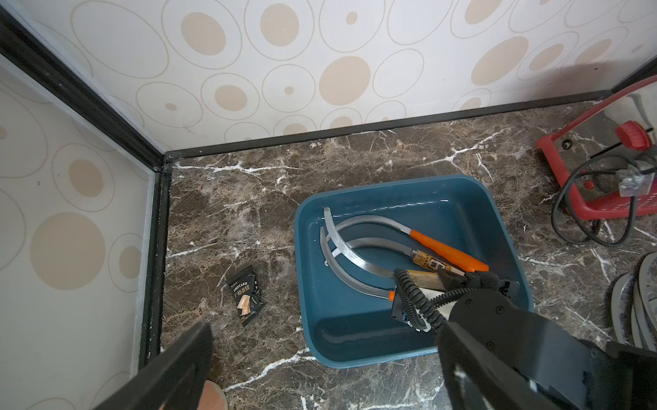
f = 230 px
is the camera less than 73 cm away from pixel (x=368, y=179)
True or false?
True.
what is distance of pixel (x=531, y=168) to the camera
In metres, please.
Somewhere near 0.510 m.
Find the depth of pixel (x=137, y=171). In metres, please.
0.492 m, roughly.
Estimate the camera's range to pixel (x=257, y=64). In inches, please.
15.5 in from the camera.
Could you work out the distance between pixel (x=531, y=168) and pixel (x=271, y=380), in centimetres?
That's roughly 65.5 cm.
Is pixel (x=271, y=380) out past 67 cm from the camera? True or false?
False.
